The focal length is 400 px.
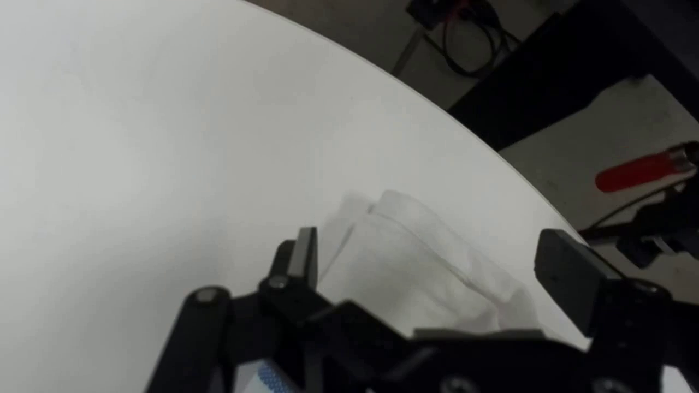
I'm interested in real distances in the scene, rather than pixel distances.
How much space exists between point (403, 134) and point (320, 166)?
52 mm

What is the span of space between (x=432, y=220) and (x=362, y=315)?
132 mm

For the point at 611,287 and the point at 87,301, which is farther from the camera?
the point at 87,301

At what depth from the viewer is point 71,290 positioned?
0.627 ft

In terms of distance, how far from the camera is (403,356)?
0.082m

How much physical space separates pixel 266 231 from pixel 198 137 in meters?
0.062

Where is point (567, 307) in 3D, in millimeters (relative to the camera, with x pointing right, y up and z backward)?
(76, -39, -140)

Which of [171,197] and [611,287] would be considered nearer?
[611,287]

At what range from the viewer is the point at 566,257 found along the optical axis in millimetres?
142

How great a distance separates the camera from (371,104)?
233 mm

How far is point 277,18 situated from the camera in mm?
233

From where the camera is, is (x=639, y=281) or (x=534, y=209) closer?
(x=639, y=281)

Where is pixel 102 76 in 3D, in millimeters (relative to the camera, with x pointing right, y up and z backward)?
(-130, 64, -211)

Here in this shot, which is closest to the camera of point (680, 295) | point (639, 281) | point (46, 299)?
point (639, 281)

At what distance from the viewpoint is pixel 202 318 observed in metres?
0.098

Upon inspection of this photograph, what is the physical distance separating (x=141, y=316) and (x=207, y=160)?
0.274 ft

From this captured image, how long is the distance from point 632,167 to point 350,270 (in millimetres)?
263

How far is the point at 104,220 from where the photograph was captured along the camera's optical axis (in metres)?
0.199

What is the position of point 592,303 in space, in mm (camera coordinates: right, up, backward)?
(77, -34, -128)

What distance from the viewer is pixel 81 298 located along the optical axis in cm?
19.1

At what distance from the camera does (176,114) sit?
214 mm

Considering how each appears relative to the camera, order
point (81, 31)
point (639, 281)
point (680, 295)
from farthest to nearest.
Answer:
point (680, 295) → point (81, 31) → point (639, 281)

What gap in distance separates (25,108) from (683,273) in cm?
166.3
